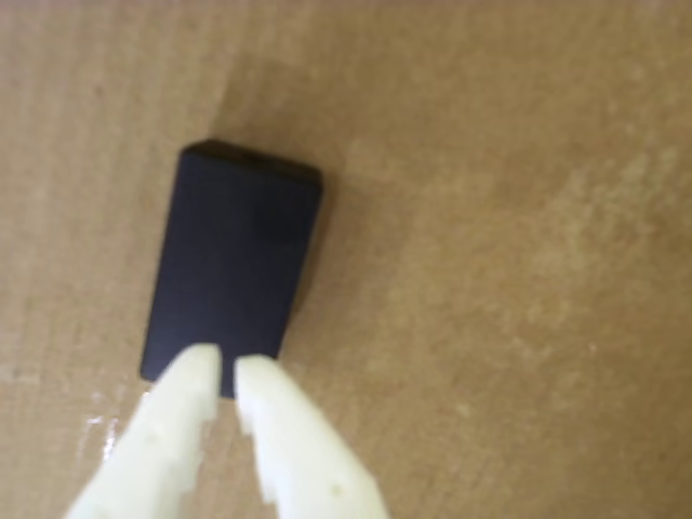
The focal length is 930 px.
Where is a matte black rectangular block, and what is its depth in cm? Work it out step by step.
Location: (243, 205)
Edge pixels: (161, 255), (296, 284)
Size in pixels = sqrt((296 - 161)^2 + (284 - 255)^2) = 138 px
Actual size ≈ 1.8 cm
Depth = focal length * actual size / size in pixels = 930 * 1.8 / 138 = 12.1 cm
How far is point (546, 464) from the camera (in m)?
0.161
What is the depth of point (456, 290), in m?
0.145
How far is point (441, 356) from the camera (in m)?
0.150
